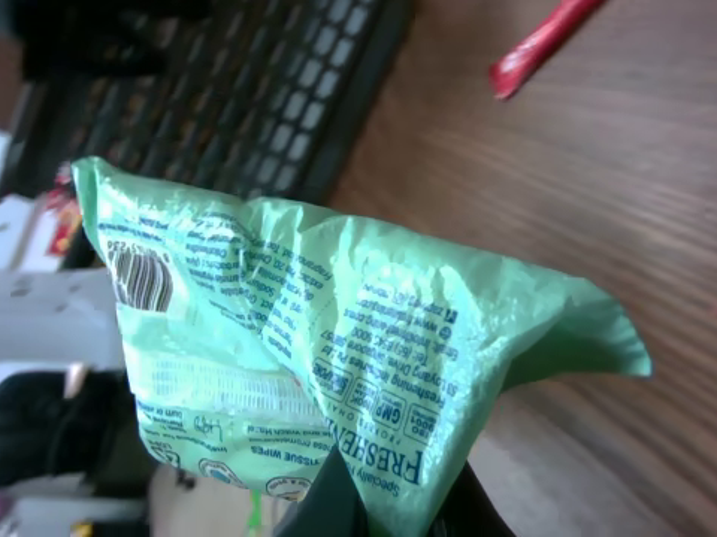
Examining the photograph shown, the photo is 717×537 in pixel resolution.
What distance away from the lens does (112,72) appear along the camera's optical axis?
0.312 metres

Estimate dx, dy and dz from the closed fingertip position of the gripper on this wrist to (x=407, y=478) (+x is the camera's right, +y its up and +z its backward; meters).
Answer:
(-0.001, 0.005, 0.027)

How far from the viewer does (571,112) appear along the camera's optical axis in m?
0.311

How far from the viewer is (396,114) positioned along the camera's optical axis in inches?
19.45

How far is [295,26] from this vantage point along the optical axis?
47.8cm

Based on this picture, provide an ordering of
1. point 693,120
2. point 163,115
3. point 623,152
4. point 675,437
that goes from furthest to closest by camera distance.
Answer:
point 163,115 > point 623,152 > point 693,120 > point 675,437

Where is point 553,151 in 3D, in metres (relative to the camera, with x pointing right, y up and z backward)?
(0.131, 0.079, -0.314)

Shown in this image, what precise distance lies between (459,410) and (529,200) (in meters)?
0.281

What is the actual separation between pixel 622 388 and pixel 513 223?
0.132m

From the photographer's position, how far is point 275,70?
48.4cm

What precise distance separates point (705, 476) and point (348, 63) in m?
0.477

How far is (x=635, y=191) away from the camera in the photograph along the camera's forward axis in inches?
10.18

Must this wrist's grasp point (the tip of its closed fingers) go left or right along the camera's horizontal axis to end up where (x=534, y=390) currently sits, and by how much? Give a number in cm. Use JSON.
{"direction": "right", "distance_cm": 9.5}

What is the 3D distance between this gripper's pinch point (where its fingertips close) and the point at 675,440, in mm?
184

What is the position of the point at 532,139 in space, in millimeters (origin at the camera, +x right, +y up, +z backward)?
(123, 91, -333)

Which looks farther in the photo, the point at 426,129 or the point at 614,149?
the point at 426,129

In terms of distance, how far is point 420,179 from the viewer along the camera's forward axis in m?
0.427

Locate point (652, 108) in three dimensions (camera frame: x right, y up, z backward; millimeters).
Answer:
(170, 93, -265)

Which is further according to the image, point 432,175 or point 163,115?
point 163,115

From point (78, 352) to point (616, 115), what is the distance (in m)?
0.384

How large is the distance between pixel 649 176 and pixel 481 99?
17.3 centimetres

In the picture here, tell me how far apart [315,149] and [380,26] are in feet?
0.494

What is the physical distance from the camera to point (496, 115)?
371 millimetres

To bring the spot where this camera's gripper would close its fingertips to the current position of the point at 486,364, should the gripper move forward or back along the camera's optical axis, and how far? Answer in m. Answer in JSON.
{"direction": "back", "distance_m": 0.030}

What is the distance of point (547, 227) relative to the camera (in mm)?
300

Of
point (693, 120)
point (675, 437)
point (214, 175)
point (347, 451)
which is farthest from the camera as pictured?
point (214, 175)

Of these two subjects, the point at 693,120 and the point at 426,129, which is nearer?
the point at 693,120
